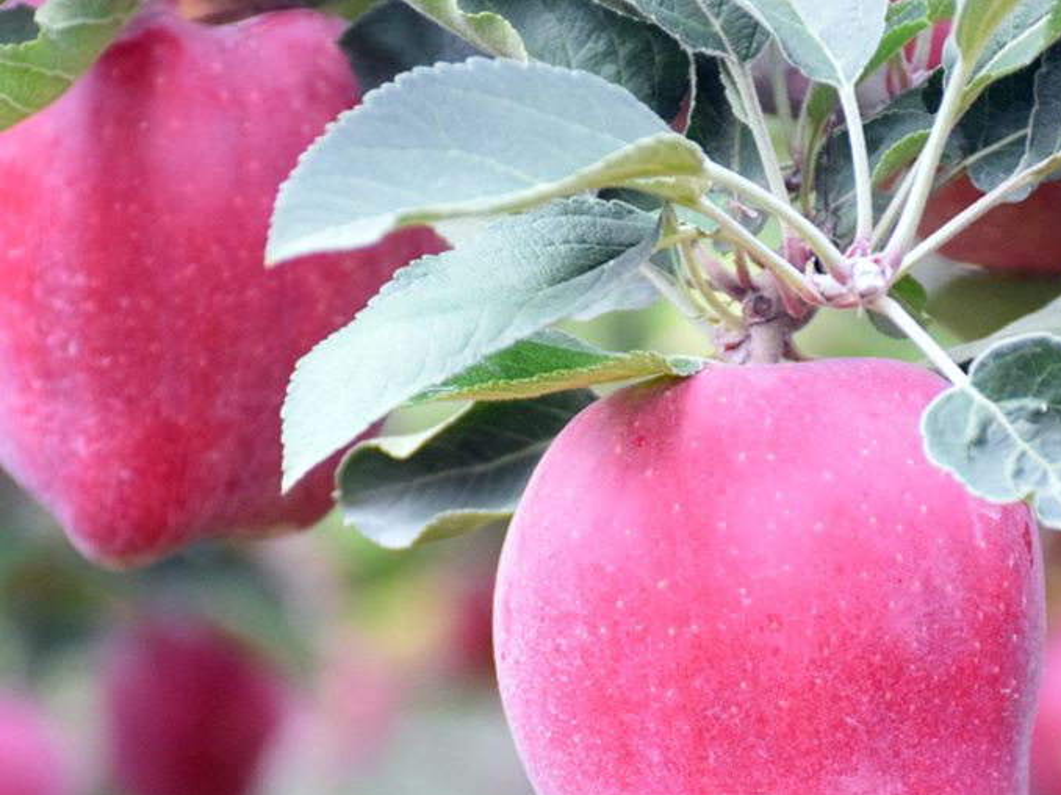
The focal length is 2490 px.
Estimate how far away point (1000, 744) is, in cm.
35.2
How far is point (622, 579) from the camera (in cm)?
34.1
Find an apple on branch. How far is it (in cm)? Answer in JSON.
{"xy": [773, 678], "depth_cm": 33.5}
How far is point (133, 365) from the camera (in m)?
0.414
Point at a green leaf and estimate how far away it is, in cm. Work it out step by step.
Location: (468, 152)
Endpoints: (280, 190), (656, 115)
Size in the image = sqrt((656 - 280)^2 + (190 - 115)^2) = 383 px
Real size: about 4.7 cm
Depth = focal length * real size / size in the image = 2490 * 4.7 / 383 = 30.6 cm
